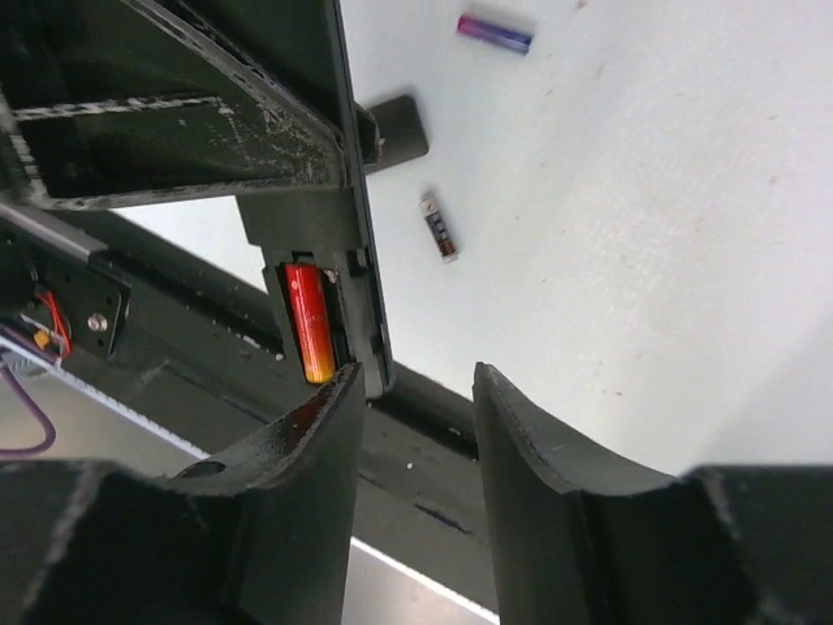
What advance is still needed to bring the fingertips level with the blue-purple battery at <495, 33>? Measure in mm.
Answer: 218 mm
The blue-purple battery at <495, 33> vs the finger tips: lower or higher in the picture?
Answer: higher
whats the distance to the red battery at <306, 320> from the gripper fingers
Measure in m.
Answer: 0.040 m
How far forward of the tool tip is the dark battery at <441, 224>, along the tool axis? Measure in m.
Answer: 0.168 m
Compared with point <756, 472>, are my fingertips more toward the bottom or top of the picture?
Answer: top
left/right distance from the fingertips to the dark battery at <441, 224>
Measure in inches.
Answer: right 0.5 in
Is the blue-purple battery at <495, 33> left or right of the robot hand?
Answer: right
